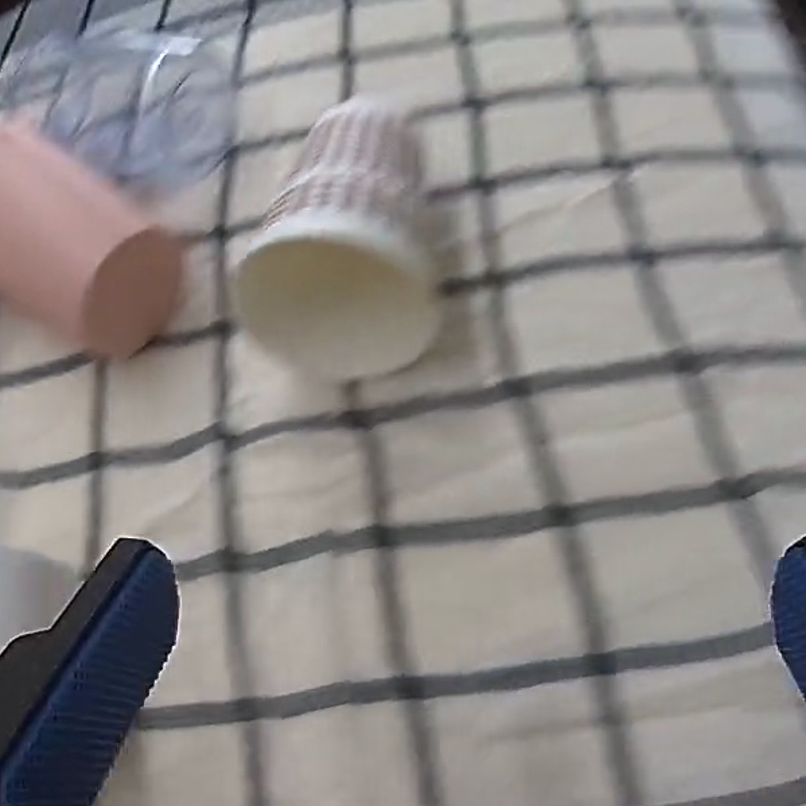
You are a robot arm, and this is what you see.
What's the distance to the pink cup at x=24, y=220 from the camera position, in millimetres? about 290 mm
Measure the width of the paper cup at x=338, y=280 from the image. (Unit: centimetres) about 5.9 cm
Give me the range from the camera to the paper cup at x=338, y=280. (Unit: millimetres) about 268 mm
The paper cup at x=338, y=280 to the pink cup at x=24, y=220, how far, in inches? about 5.4 in
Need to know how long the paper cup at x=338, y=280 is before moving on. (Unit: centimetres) about 9.7 cm
